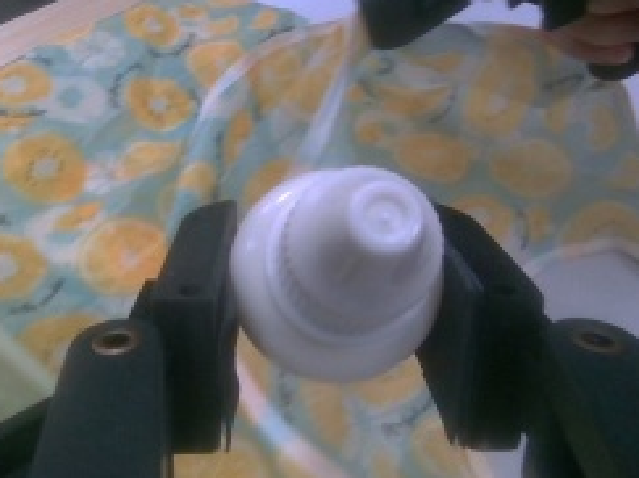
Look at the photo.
more remote of pixel column 424, row 156 and the bottle @ column 340, row 274: pixel column 424, row 156
pixel column 164, row 53 depth (from camera): 0.410 meters
point-to-point distance the bottle @ column 340, row 274–pixel column 353, row 460: 0.188 meters
pixel column 511, row 408 observed depth: 0.079 meters
additional distance pixel column 461, row 59 beyond pixel column 353, row 460: 0.170 meters
